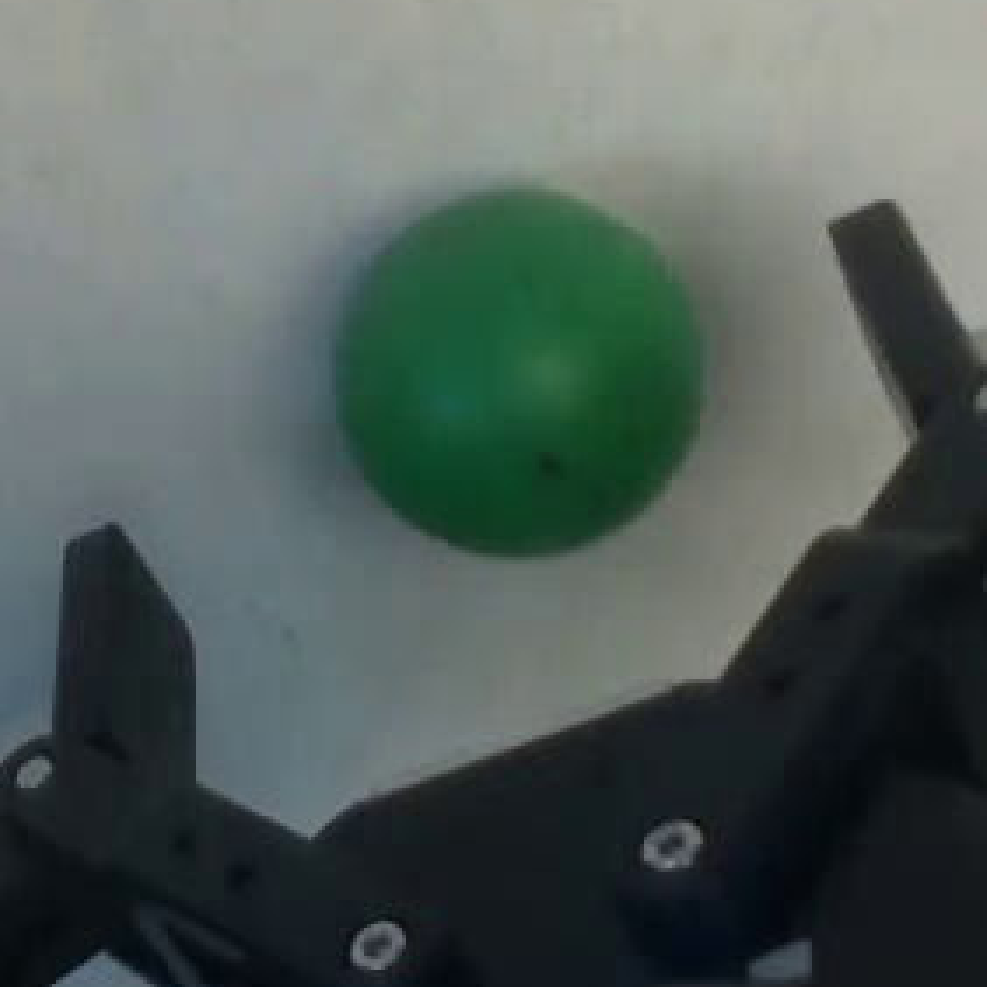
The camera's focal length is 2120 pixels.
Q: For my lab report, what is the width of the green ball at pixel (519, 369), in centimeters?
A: Best guess: 4.3 centimeters.
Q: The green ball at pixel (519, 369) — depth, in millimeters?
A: 241 millimeters or so.
